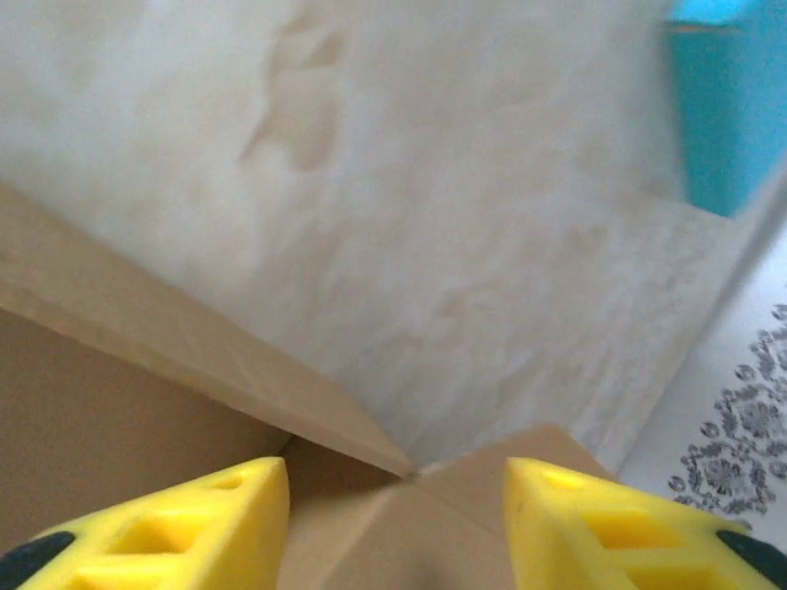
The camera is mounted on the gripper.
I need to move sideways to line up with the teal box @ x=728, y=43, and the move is 145 mm right.
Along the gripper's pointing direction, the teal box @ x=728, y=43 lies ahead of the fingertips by 165 mm.
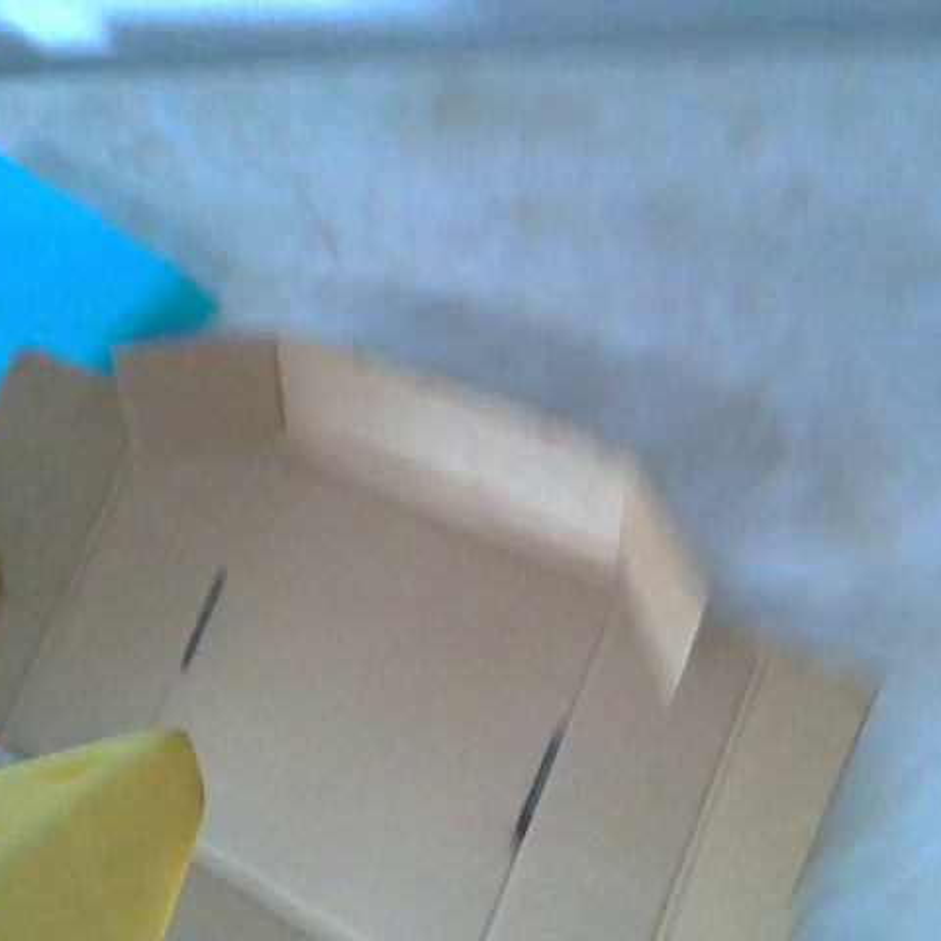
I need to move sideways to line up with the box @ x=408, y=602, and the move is 63 mm left.
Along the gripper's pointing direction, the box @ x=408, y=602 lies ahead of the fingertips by 178 mm.
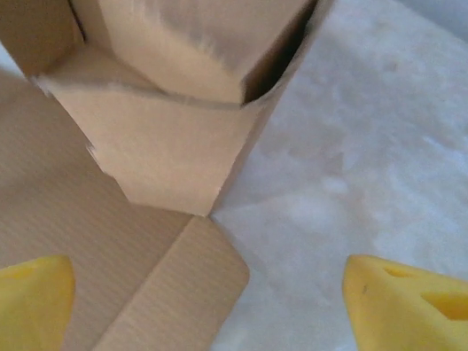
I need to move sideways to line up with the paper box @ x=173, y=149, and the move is 12 mm left.
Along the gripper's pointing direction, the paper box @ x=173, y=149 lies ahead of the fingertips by 35 mm.
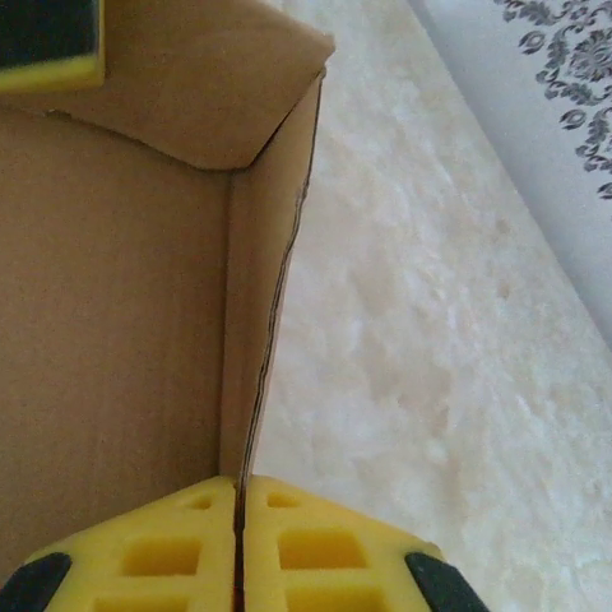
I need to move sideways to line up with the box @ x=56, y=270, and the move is 49 mm left.
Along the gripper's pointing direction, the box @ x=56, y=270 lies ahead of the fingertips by 59 mm.
